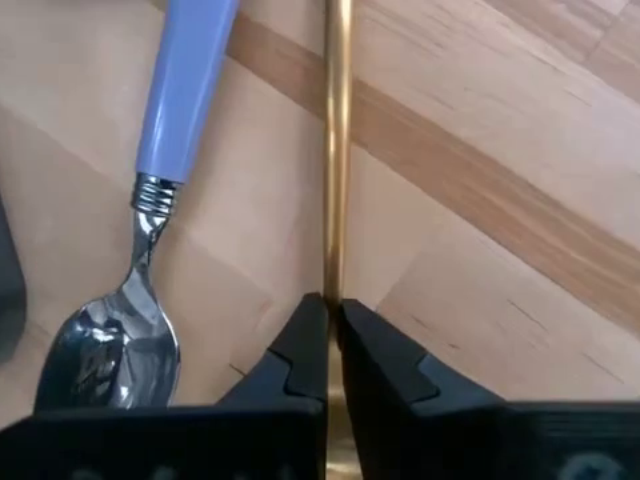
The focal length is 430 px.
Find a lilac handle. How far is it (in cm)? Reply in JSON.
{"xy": [200, 19], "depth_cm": 9.5}
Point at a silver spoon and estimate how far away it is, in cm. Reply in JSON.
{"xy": [114, 358], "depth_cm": 10.8}
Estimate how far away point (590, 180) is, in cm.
10.0
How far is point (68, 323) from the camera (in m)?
0.109
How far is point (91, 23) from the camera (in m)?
0.108
